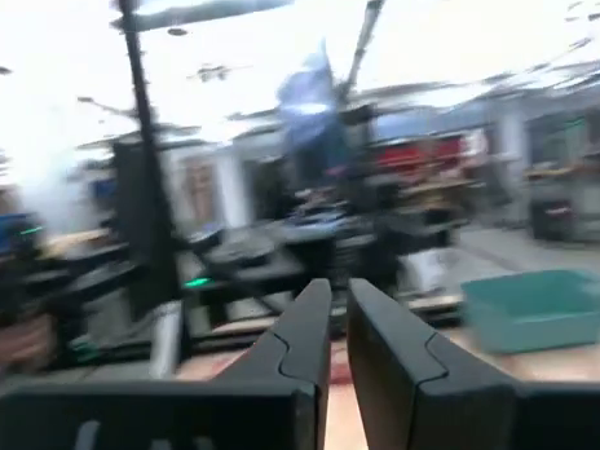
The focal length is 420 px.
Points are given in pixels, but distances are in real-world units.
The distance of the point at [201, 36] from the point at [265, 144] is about 123 centimetres.
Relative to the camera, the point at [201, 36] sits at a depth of 417 centimetres.
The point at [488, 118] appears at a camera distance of 466 centimetres.
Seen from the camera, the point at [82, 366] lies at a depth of 80 centimetres.
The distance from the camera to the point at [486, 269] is 382 centimetres.
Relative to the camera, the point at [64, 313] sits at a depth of 79 centimetres.
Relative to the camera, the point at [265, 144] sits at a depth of 431 centimetres.
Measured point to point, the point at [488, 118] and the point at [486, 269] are 185 centimetres apart.
